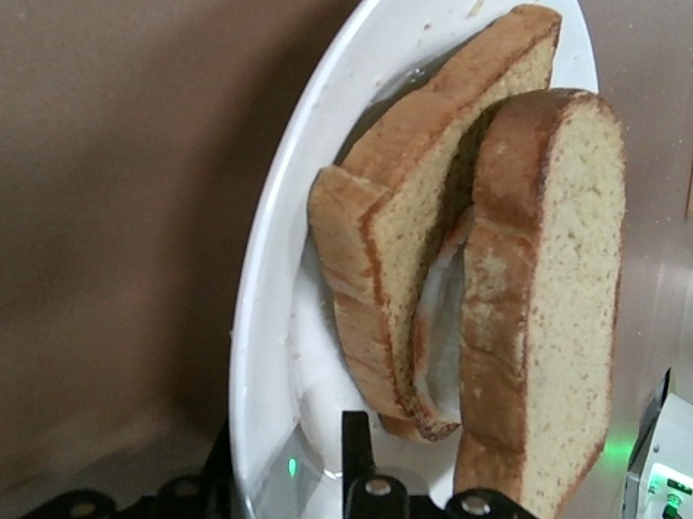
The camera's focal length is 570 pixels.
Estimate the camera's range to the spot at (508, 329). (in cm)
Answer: 14.6cm
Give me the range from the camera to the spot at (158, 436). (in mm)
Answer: 141mm
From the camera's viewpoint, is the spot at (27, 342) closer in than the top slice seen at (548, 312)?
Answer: yes
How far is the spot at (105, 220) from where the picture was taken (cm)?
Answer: 11.8cm
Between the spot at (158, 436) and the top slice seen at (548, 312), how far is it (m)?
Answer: 0.108m
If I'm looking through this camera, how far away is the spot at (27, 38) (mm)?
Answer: 99mm
